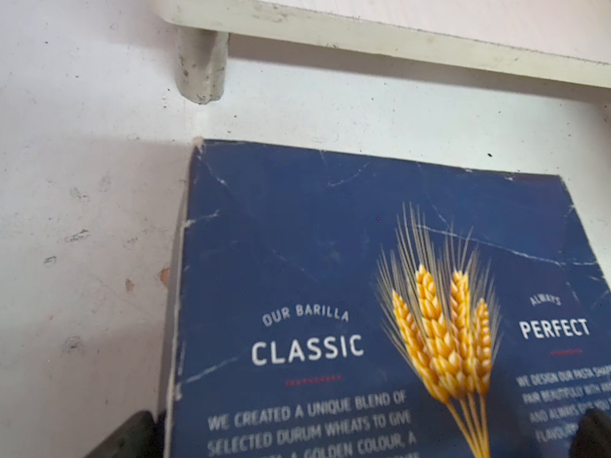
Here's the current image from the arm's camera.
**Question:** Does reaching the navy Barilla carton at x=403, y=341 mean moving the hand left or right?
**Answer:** Right

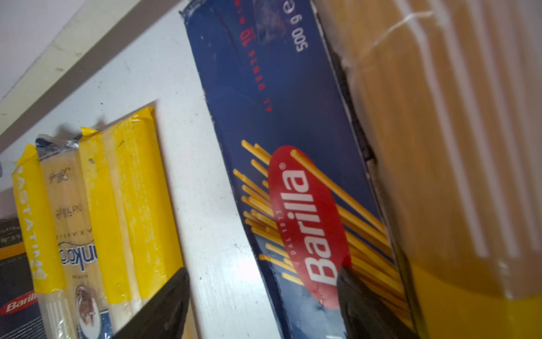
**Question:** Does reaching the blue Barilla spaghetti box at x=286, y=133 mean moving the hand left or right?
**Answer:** Right

